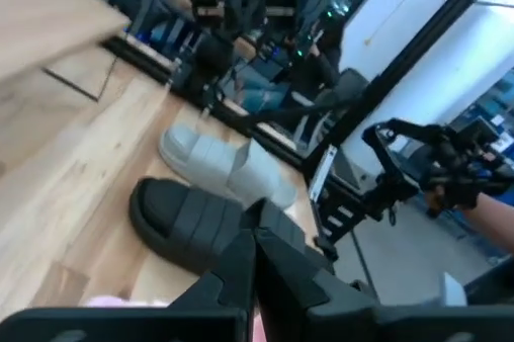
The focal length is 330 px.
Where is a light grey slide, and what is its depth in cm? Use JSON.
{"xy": [235, 172], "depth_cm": 53.3}
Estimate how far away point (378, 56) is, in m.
3.620
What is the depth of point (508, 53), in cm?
339.2
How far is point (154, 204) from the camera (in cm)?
39.0
